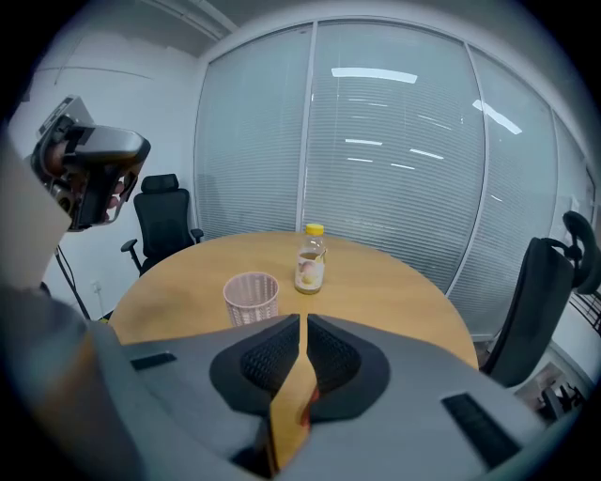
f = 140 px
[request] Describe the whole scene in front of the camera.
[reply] A round wooden table holds a small pale pink basket and a bottle, with a gripper in the foreground. Black office chairs stand on either side, and large glass panels with blinds are behind the table. Ceiling lights are reflected in the glass.
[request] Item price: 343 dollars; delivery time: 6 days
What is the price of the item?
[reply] 343 dollars
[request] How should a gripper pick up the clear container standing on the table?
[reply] Grip its sides gently, keeping it upright.
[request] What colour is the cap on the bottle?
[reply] The bottle's cap is yellow.
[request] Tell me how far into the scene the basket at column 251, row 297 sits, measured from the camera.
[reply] 251 mm.
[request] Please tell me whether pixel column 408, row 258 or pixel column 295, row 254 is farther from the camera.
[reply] Pixel column 408, row 258.
